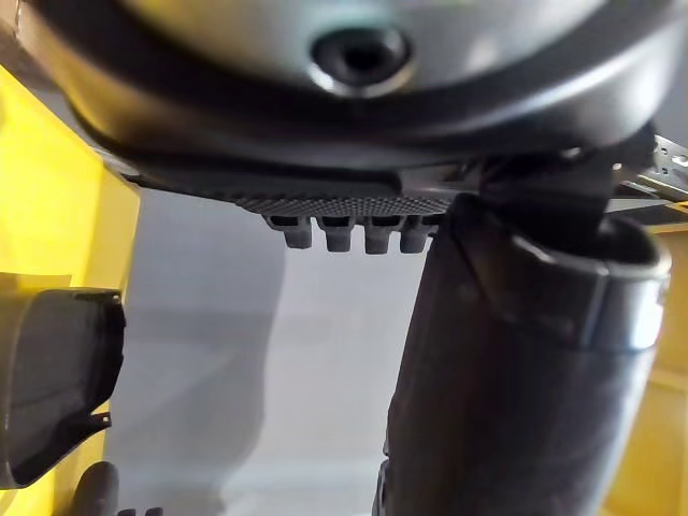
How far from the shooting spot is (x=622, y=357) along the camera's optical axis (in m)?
0.043

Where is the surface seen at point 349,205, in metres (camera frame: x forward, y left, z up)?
(0.082, 0.002, 0.018)

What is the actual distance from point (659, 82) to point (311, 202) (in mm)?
65

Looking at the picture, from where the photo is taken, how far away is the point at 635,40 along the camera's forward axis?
0.040m

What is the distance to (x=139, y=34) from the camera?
0.040 metres

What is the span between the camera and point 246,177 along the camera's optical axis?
60 mm

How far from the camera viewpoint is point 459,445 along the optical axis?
0.177 ft

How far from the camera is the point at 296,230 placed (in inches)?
4.74

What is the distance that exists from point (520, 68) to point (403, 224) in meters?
0.070

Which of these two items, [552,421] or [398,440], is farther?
[398,440]

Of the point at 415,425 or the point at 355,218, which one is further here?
the point at 355,218

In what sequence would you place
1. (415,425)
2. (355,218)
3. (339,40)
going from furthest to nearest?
(355,218) > (415,425) > (339,40)

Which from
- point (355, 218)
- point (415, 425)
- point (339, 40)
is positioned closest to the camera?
point (339, 40)

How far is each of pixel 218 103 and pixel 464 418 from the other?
6.0cm

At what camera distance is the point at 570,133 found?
0.149 feet

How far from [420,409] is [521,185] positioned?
0.147ft

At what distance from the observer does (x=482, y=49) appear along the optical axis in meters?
0.041

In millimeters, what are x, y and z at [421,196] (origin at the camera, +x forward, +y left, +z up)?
(68, -14, 17)

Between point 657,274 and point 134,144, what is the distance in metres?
0.077

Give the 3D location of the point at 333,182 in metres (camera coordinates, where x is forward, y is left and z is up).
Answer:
(0.060, 0.004, 0.017)

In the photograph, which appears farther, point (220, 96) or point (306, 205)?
point (306, 205)

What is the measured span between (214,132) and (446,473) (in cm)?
6.8

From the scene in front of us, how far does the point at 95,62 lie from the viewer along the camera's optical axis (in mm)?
42
